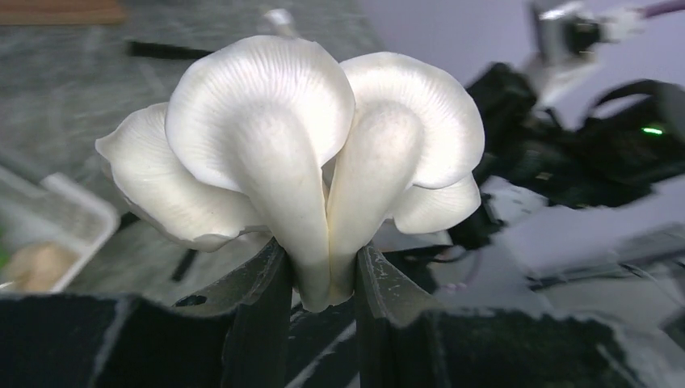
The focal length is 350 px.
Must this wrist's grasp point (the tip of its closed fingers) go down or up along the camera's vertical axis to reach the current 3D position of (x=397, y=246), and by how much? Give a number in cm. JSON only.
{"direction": "down", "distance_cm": 7.1}

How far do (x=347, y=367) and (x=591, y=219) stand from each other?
631 mm

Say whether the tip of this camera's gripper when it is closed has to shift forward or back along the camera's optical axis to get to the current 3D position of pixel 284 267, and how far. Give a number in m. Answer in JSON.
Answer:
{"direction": "back", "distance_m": 0.043}

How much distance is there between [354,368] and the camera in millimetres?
467

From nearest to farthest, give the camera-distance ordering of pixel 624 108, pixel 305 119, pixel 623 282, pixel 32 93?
1. pixel 305 119
2. pixel 624 108
3. pixel 32 93
4. pixel 623 282

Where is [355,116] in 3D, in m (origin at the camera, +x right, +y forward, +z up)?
(0.004, 0.114, 0.026)

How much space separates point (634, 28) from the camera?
0.699ft

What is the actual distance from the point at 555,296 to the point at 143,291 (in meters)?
0.91

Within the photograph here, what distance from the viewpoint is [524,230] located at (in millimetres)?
850

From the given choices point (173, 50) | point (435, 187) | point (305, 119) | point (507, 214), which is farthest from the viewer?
point (507, 214)

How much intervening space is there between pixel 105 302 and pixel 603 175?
1.108ft

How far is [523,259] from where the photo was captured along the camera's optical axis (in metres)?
0.87

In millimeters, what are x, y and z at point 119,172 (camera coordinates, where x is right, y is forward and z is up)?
(-75, 117, 8)

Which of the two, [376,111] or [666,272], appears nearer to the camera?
[376,111]

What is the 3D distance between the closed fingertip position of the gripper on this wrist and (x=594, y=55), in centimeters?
22.3

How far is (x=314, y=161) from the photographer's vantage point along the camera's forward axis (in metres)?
0.11

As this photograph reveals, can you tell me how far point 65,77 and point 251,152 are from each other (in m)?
0.44

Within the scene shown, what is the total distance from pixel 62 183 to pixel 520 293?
85.6 cm

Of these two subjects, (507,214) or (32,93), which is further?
(507,214)

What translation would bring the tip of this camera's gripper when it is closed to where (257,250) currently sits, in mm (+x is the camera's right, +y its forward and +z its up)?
(-105, 310, -55)

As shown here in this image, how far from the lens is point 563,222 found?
0.79m

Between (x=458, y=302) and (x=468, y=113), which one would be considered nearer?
(x=468, y=113)

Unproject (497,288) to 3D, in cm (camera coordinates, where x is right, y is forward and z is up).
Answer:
(33.5, 74.8, -20.0)

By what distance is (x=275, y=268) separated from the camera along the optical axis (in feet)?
0.32

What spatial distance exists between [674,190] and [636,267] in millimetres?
164

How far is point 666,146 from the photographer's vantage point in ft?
0.75

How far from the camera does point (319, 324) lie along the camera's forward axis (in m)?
0.47
